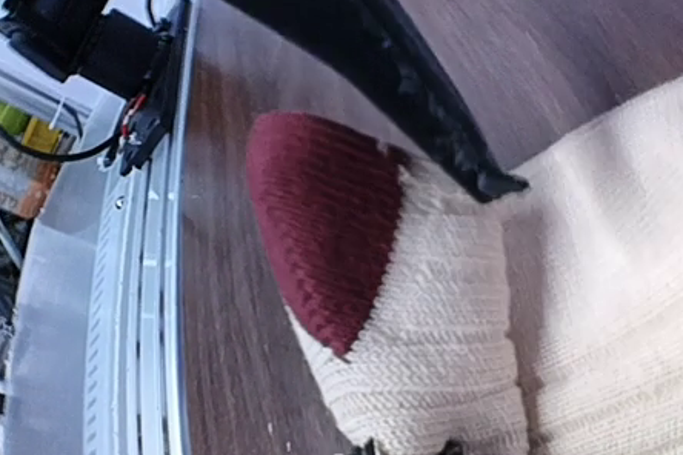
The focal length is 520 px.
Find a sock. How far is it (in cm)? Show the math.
Position in the image: (388, 265)
Edge pixels: (308, 362), (506, 313)
Apparent span = √((506 − 308)² + (362 − 313)²) = 204 px
Physical span ≈ 3.8 cm
Distance from the camera = focal length × physical span ÷ apparent span = 520 × 3.8 ÷ 204 = 9.7 cm
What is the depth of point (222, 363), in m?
0.179
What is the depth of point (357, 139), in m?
0.096
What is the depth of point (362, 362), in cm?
8.5
